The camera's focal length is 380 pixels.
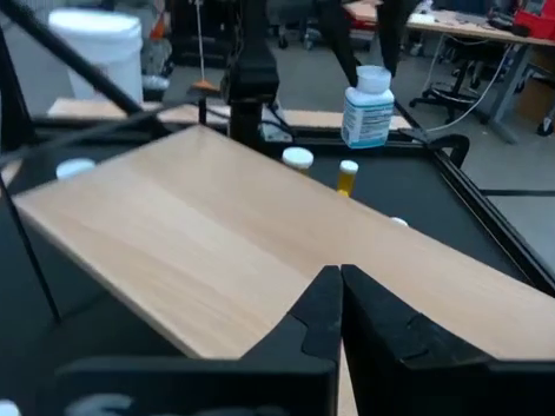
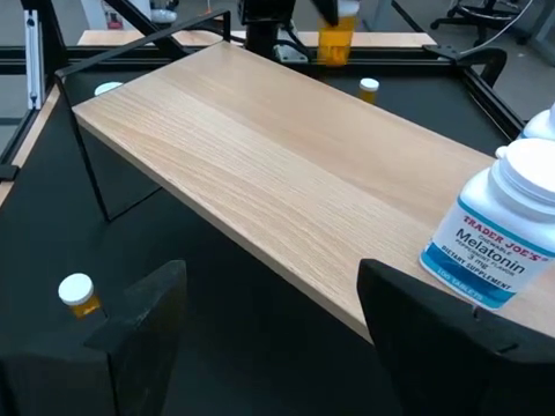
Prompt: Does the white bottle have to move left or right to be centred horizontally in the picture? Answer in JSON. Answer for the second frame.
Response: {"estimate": "left"}

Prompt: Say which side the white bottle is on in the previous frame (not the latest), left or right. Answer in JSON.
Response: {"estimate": "right"}

